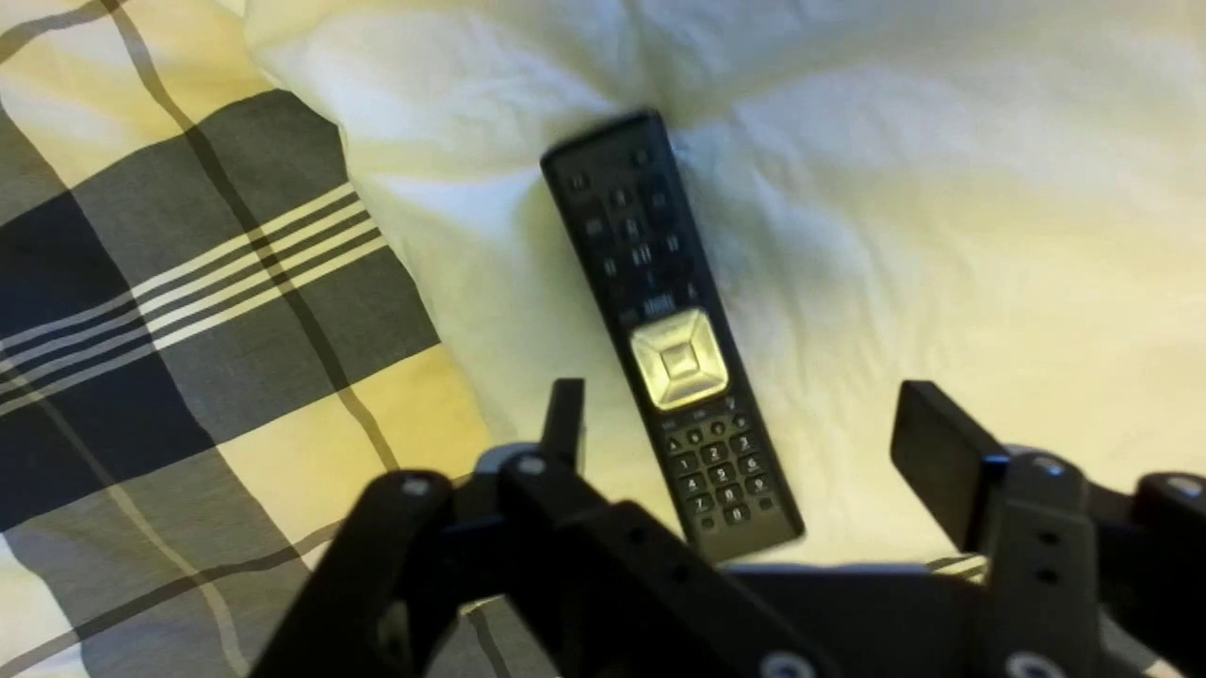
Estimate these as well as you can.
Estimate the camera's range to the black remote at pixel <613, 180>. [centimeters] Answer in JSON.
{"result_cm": 27.0}
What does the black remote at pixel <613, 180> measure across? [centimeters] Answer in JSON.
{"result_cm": 4.7}
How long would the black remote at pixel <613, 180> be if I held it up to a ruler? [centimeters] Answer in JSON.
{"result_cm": 19.5}
